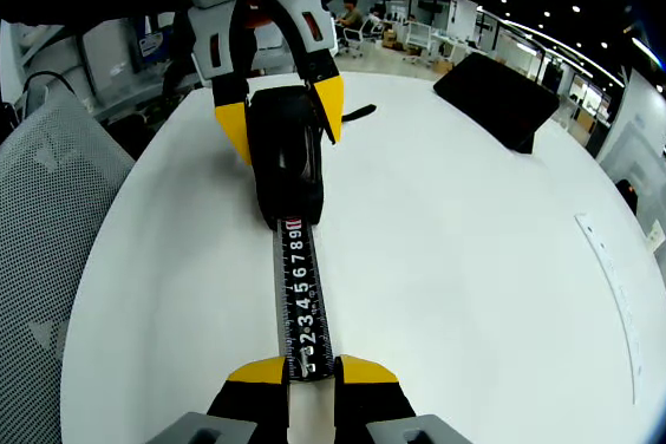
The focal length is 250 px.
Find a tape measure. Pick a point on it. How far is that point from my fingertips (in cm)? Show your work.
Where the fingertips would meet: pixel (320, 347), depth ≈ 12.5 cm
Tape measure: pixel (308, 353), depth ≈ 11.5 cm
Ahead = object depth - fingertip depth = 11.5 - 12.5 = -1.0 cm
Right of the fingertips ≈ -0.6 cm
Down from the fingertips ≈ -0.2 cm
Total distance = √(ahead² + right² + down²) = √((-1.0)² + (-0.6)² + (-0.2)²) = 1.2 cm
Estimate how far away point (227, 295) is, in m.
0.147
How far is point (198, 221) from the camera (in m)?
0.183
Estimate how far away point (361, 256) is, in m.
0.164
